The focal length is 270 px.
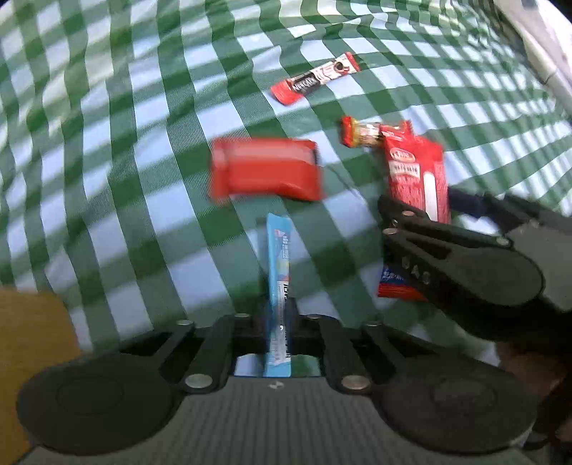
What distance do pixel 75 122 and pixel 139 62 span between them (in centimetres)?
8.8

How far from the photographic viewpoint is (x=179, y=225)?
0.557 ft

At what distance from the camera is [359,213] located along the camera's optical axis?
17.8 cm

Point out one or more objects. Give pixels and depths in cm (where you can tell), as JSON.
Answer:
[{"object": "cardboard box", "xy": [32, 339]}, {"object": "blue stick packet", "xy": [279, 271], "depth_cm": 14.8}, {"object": "checked cloth", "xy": [142, 107], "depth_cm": 19.1}]

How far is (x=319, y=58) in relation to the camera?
0.211 m

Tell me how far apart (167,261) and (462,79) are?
0.379 m

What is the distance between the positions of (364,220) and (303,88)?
12.3cm

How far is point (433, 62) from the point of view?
9.05 inches

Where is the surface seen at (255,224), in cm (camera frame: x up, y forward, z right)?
(0.9, 17.3, -1.5)

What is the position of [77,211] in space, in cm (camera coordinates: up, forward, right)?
(2.2, 16.8, -16.1)

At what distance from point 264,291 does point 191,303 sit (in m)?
0.047

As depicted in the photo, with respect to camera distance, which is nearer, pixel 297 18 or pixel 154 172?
pixel 154 172

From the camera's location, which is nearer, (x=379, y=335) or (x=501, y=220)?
(x=379, y=335)

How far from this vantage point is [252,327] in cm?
9.7

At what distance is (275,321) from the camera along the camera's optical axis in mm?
137

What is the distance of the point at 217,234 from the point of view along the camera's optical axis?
170 millimetres

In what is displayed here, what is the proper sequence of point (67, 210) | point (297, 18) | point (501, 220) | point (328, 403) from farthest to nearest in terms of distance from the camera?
point (297, 18), point (67, 210), point (501, 220), point (328, 403)

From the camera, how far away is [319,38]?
0.719ft
